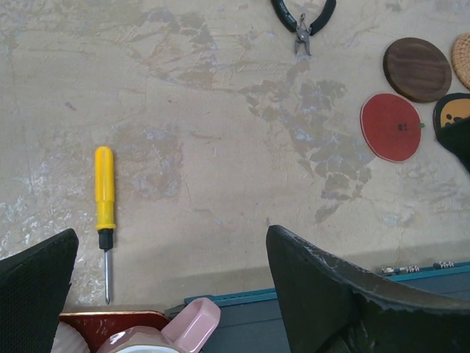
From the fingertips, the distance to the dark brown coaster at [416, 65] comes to 414 mm.
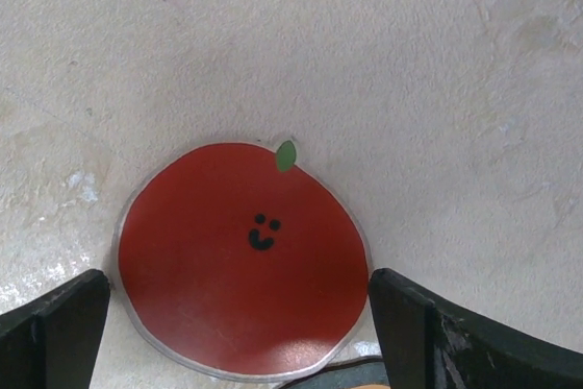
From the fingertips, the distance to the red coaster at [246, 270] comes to 4 mm.
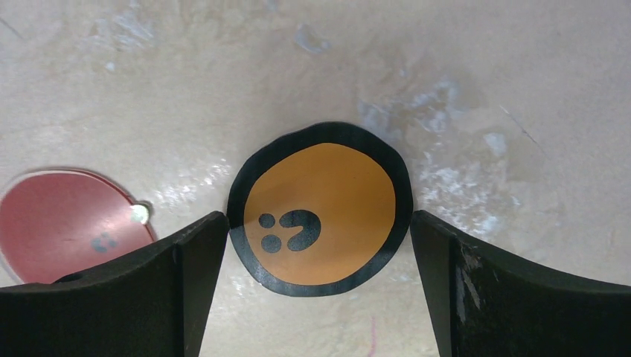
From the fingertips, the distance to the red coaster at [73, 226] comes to 121 mm.
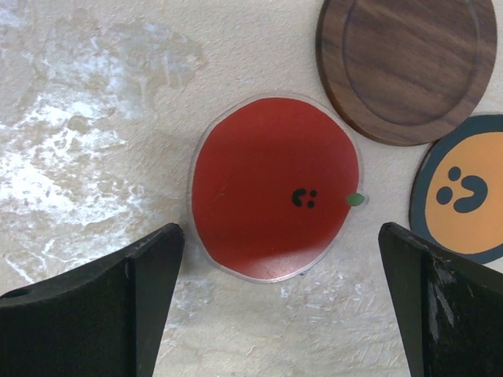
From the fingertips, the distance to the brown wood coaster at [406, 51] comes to 99 mm.
